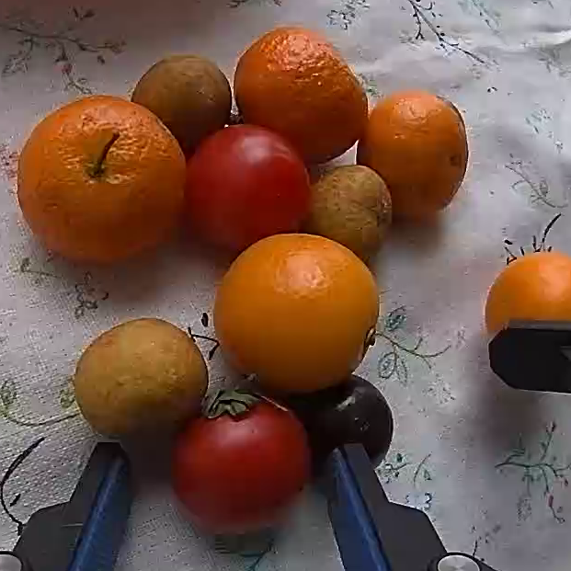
Question: From which side of the photo should a sideways-moving cover start so that the red tomato at pixel x=239, y=462 stays visible longer than the dark plum, left or right?
Answer: right

Question: If you walked around to the far side and faced the camera, would the red tomato at pixel x=239, y=462 be on your left or right relative to the dark plum?
Answer: right

